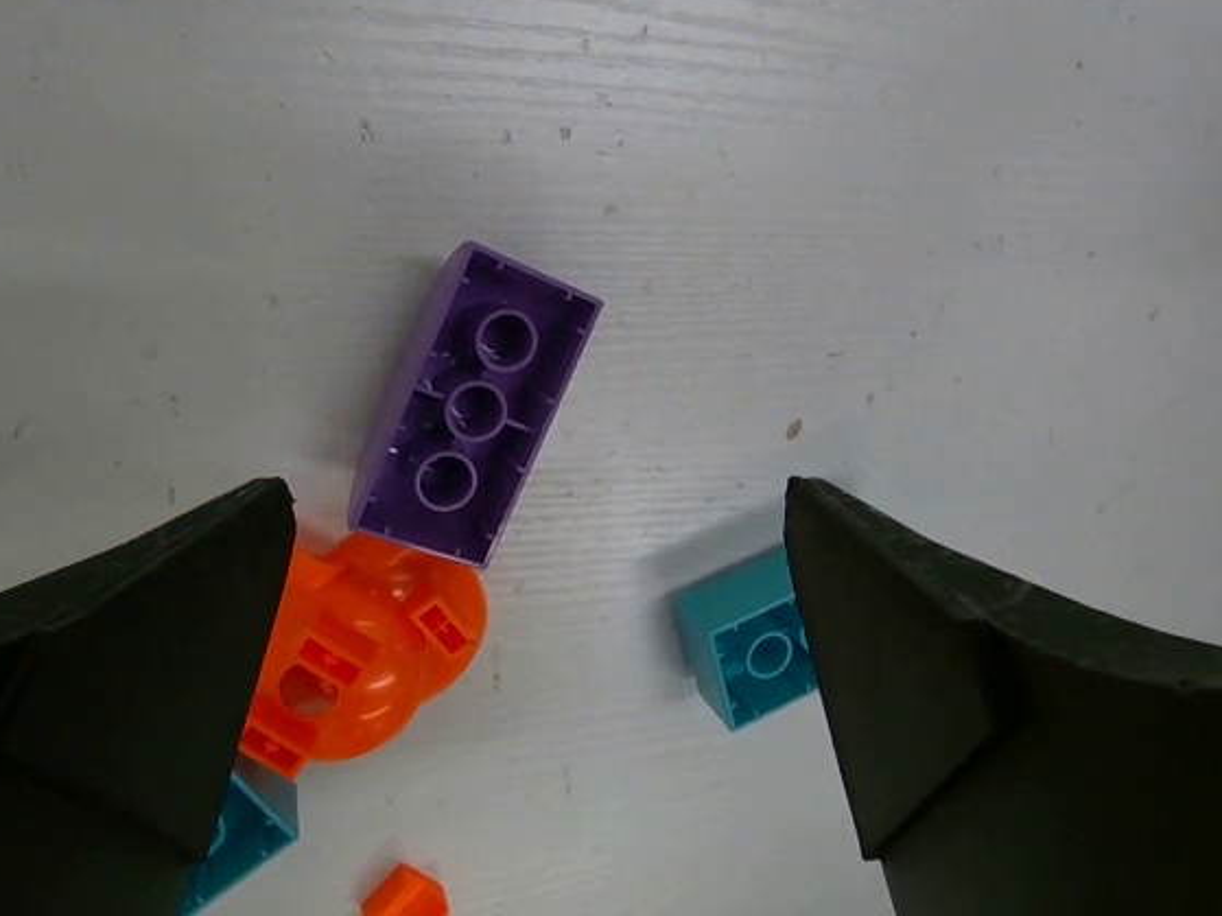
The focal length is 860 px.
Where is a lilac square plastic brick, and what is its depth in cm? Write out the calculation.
Location: (499, 337)
Endpoints: (409, 543), (529, 268)
Span in pixels = sqrt((529 - 409)^2 + (543 - 268)^2) = 300 px
Physical span: about 6.2 cm
Distance = focal length * physical span / span in pixels = 860 * 6.2 / 300 = 17.8 cm
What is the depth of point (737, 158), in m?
0.205
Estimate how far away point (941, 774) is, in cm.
8.7
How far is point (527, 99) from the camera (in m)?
0.186
